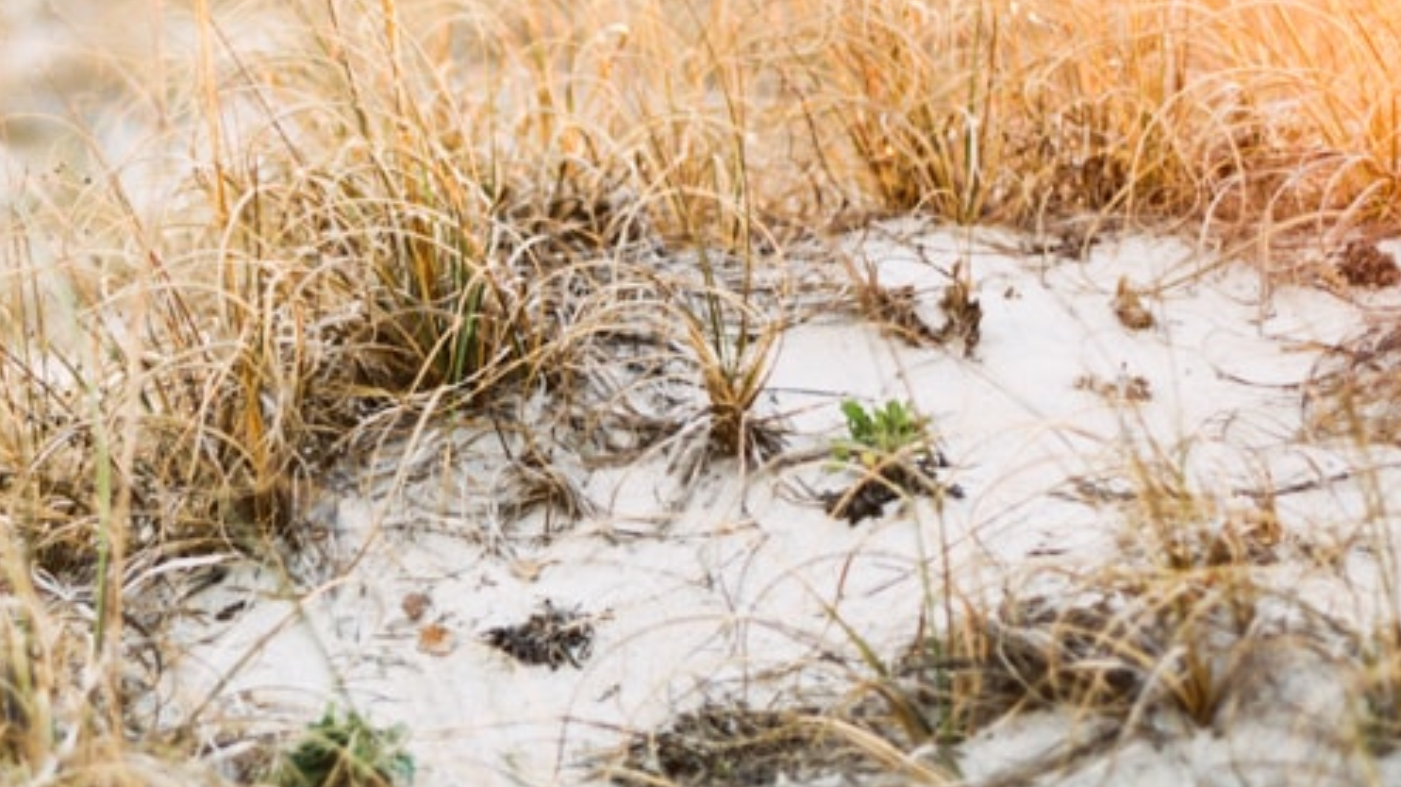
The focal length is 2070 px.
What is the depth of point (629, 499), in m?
2.581
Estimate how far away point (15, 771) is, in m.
2.049
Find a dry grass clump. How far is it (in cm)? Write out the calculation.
Position in the image: (992, 675)
Endpoints: (612, 779), (1258, 595)
Apparent span = sqrt((1258 - 612)^2 + (779 - 595)^2) = 672 px
Actual span: about 68.0 cm
Distance = focal length * actual span / apparent span = 2070 * 68.0 / 672 = 209.5 cm
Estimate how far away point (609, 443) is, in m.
2.667
